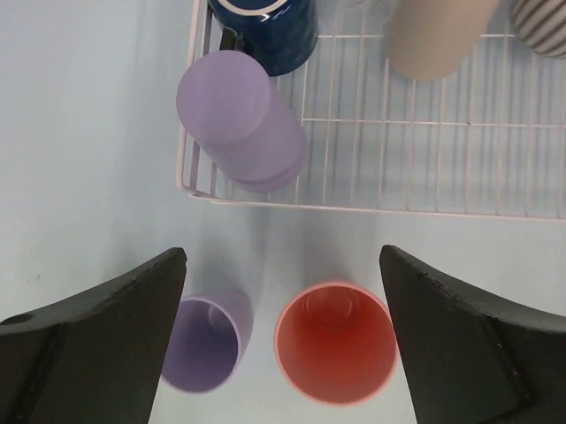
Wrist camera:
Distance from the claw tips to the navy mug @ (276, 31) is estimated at 0.20 m.
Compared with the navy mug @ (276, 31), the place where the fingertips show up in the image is lower.
